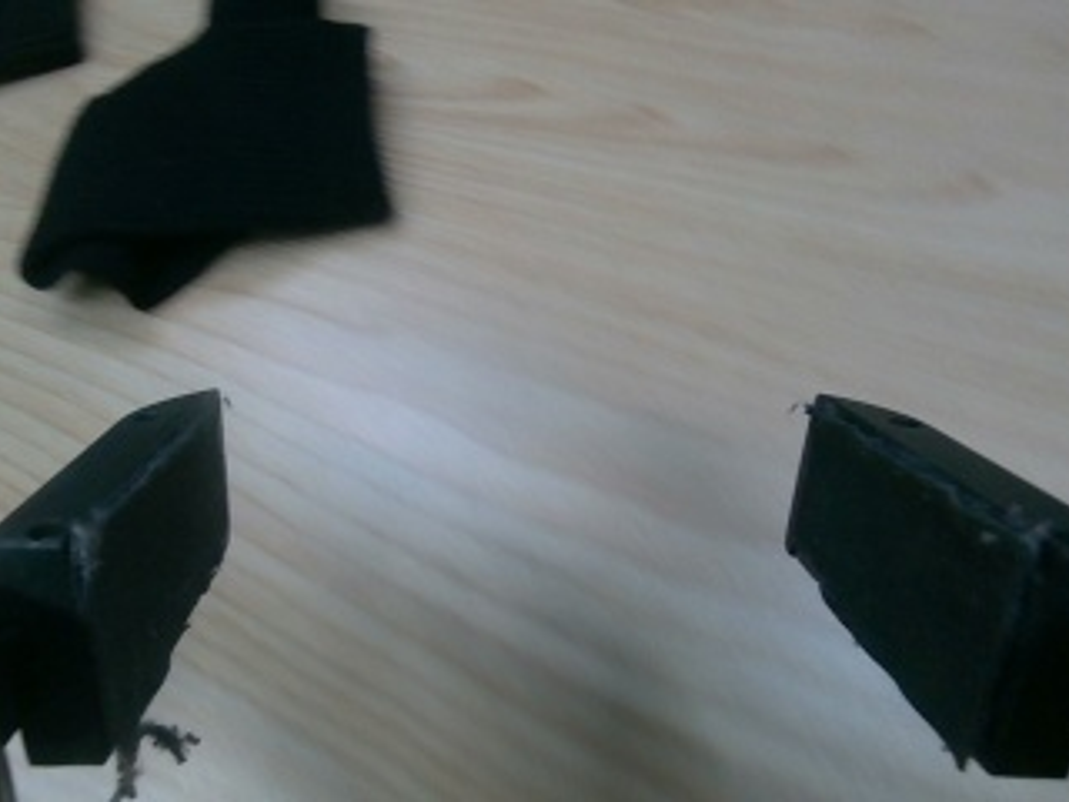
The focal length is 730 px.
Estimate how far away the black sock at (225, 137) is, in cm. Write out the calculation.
True size: about 9.4 cm
Edges: (44, 205), (369, 84)
Size in pixels = sqrt((369 - 44)^2 + (205 - 84)^2) = 347 px
Distance from the camera = focal length * true size / size in pixels = 730 * 9.4 / 347 = 19.8 cm
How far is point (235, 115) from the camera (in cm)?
20.0
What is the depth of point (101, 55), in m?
0.252
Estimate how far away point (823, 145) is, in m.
0.191
